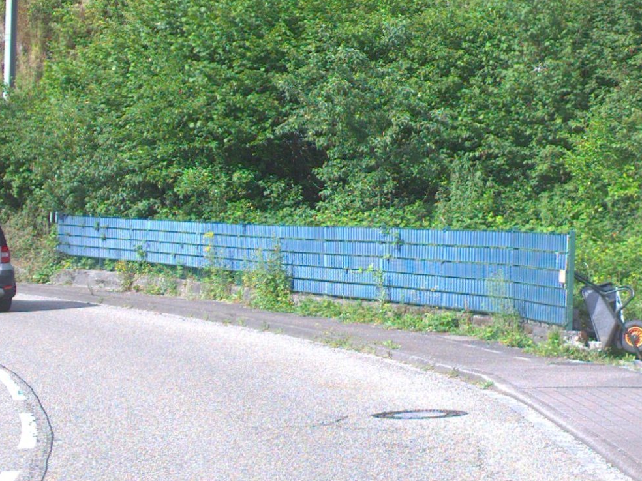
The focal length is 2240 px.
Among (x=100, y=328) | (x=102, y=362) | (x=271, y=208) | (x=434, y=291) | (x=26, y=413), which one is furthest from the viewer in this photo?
(x=271, y=208)

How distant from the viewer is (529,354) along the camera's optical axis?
80.7 feet

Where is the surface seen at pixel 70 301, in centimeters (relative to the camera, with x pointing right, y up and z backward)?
(-440, -106, -3942)

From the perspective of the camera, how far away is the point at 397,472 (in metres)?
14.3

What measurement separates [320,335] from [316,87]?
11972 millimetres

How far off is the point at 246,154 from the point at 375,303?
10922mm

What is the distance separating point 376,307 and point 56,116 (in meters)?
18.1

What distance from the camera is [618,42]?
37510 millimetres

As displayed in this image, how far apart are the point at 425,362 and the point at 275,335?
5.64 metres

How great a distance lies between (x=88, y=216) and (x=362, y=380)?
23.8 metres

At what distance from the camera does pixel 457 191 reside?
4063 cm

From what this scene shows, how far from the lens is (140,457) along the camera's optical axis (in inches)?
602

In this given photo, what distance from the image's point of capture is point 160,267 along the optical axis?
138 ft

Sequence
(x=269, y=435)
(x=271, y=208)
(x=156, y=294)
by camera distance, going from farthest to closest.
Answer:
1. (x=271, y=208)
2. (x=156, y=294)
3. (x=269, y=435)

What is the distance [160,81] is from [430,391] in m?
22.6

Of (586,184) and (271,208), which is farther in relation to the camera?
(271,208)

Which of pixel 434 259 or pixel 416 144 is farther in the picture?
pixel 416 144

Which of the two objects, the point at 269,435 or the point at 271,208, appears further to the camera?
the point at 271,208

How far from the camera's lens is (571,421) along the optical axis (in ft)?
58.2

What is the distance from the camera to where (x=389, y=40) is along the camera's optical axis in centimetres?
3931

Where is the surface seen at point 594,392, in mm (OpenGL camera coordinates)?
(2464, -1357, -20070)

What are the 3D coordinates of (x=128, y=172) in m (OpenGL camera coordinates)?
(-3.77, 1.32, -44.00)

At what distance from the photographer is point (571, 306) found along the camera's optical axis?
2541 centimetres
